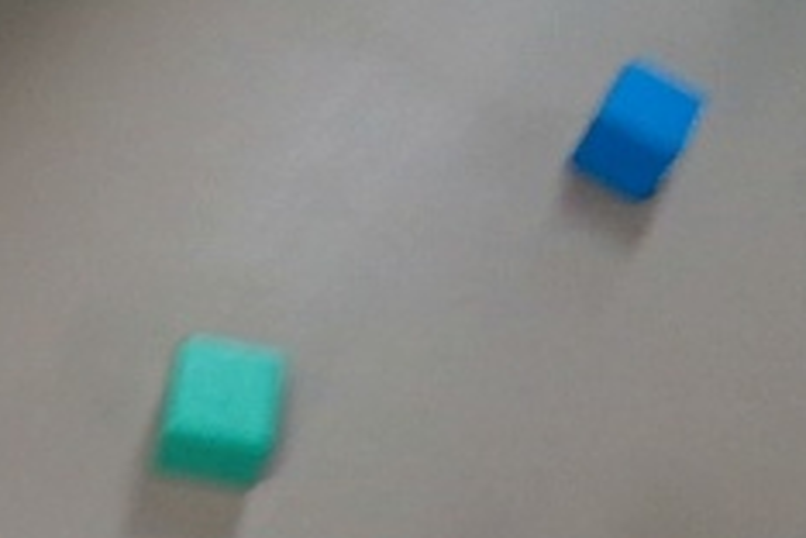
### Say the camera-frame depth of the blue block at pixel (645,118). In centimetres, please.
75.2 cm

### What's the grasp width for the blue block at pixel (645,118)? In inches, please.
1.9 in

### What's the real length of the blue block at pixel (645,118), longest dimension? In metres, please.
0.069 m

